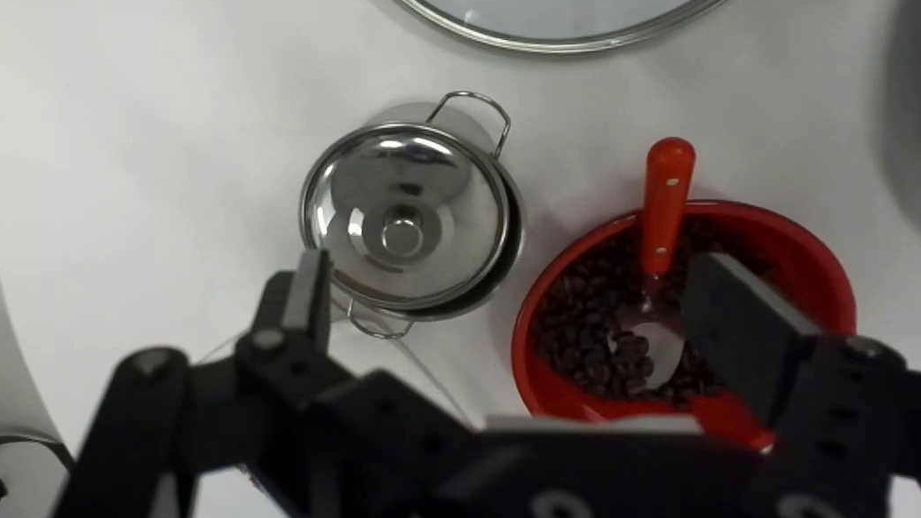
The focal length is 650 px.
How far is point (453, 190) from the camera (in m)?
0.284
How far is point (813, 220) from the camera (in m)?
0.350
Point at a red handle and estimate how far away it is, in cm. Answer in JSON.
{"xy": [671, 152], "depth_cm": 25.1}
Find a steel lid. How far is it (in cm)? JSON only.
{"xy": [403, 205], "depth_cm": 28.8}
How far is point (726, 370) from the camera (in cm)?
14.2
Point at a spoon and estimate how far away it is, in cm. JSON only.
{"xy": [648, 318], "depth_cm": 36.1}
